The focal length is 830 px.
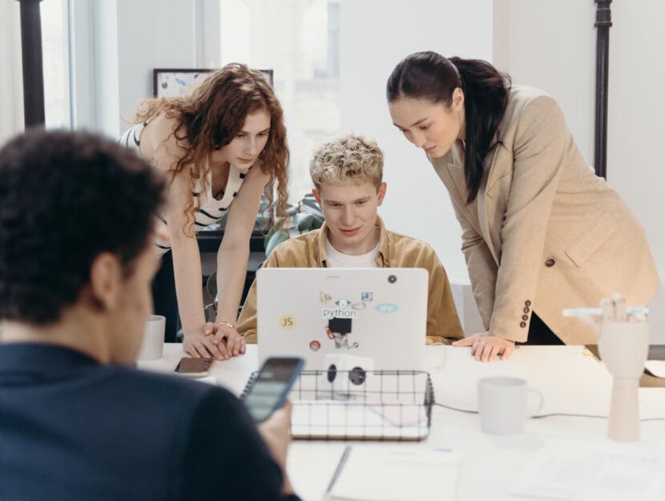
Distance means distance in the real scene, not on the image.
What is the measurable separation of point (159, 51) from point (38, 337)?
3.13 metres

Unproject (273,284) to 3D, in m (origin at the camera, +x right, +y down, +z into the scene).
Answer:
(-0.11, 0.07, 1.59)

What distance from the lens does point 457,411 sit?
4.82 ft

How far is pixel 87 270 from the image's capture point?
2.21ft

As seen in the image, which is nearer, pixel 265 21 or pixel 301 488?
pixel 301 488

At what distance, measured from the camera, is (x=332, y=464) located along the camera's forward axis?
47.8 inches

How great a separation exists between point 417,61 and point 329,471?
3.42ft

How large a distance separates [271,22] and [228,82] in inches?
81.9

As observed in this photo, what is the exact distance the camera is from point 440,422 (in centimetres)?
141

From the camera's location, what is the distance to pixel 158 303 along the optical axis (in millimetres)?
2473

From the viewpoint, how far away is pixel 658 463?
1203mm

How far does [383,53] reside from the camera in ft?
9.98

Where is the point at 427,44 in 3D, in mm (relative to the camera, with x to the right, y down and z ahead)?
(338, -733, 2967)

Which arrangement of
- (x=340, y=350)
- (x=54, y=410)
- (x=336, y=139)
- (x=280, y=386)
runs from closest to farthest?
(x=54, y=410) → (x=280, y=386) → (x=340, y=350) → (x=336, y=139)

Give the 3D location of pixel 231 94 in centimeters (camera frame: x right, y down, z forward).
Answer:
(-24, -38, 200)

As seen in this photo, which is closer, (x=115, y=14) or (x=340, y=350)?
(x=340, y=350)

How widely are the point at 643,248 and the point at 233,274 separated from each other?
1057 millimetres

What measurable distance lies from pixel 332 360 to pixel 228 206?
34.3 inches

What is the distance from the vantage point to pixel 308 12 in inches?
156

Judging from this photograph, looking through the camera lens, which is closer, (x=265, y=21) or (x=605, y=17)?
(x=605, y=17)

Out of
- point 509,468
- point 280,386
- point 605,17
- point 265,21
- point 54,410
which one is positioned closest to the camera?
point 54,410

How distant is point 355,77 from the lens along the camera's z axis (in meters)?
3.10

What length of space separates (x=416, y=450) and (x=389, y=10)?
82.7 inches
